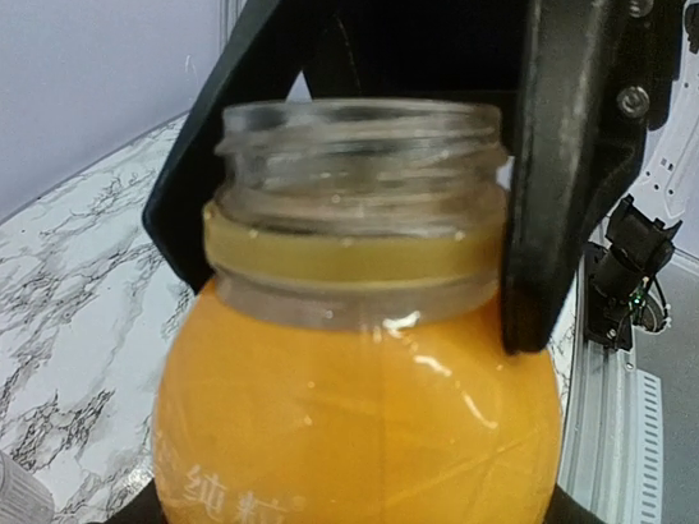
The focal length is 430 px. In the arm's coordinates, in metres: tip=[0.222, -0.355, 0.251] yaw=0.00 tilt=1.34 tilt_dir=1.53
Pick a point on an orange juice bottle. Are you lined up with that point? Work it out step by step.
Orange juice bottle: at (341, 386)
Going straight down, the gripper lands at: (349, 450)
Offset right in the image ≈ -0.008 m
Offset up in the image ≈ -0.012 m, after correcting for the viewing angle (in raw pixels, the point is above the landing spot)
Image right, in the arm's axes = (cos(yaw), sin(yaw)) = (cos(0.00), sin(0.00)) = (1.000, 0.000)
Image up, in the arm's axes = (-sin(yaw), cos(yaw)) = (0.000, 1.000)
Move = offset right × image right + offset up × image up = -0.008 × (1.000, 0.000) + (-0.012) × (0.000, 1.000) = (-0.008, -0.012) m
Target = tip + move = (0.222, -0.355) + (-0.008, -0.012) = (0.214, -0.367) m
Length of the move = √((-0.008)² + (-0.012)²) = 0.014 m
Lined up (within 0.02 m)? 0.014 < 0.02, so yes
